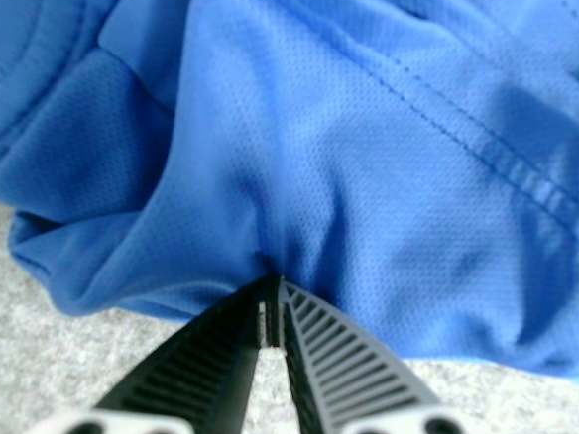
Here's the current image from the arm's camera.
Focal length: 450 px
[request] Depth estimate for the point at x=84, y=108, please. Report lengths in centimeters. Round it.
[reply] I'd say 11 cm.
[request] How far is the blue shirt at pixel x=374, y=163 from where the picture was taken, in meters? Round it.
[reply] About 0.11 m.
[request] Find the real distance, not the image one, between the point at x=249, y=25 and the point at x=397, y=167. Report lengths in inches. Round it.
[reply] I get 2 in.
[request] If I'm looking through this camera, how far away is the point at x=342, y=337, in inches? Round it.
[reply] Depth: 4 in.
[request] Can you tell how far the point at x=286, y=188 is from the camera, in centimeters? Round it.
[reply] Around 12 cm.
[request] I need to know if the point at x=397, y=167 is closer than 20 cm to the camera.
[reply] Yes.
